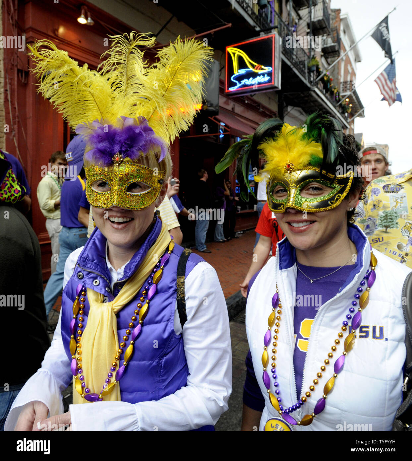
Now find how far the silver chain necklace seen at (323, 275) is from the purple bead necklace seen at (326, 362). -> 18.7 centimeters
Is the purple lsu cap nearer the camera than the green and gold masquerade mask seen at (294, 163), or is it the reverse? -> the green and gold masquerade mask
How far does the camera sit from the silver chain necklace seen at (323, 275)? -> 90.6 centimeters
